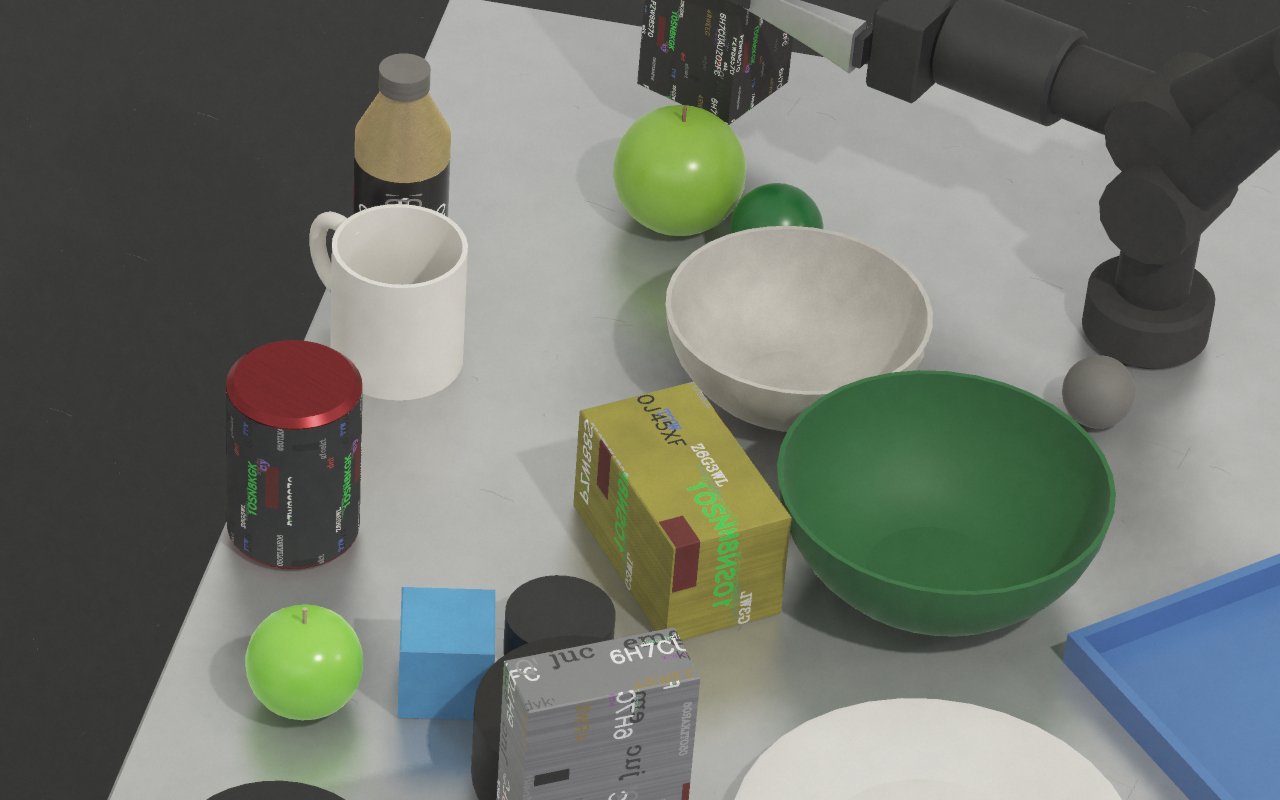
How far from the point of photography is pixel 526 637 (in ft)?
7.245

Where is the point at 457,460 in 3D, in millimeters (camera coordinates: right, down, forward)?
(-105, 35, 2358)

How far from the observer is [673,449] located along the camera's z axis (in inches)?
89.20

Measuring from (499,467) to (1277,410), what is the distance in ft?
1.528

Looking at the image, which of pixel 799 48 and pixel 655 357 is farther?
pixel 799 48

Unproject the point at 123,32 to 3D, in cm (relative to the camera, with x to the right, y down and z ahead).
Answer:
(-48.8, -34.7, 388.9)

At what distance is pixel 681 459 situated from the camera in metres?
2.260

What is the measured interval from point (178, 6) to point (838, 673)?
6.061ft

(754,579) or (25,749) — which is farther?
(25,749)

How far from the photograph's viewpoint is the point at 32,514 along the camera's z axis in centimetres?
336.5

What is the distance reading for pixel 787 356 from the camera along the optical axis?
2441 millimetres

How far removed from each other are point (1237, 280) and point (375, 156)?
0.542 m

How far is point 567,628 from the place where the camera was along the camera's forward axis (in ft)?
7.269

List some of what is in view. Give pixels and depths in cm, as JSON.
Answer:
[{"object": "mug", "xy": [395, 296], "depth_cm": 234.6}, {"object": "ball", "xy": [1098, 391], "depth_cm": 238.5}]

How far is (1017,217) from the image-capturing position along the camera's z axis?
2.566 metres

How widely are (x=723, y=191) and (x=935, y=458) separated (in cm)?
24.7

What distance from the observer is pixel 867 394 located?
2325mm

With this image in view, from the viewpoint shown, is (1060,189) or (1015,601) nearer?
(1015,601)
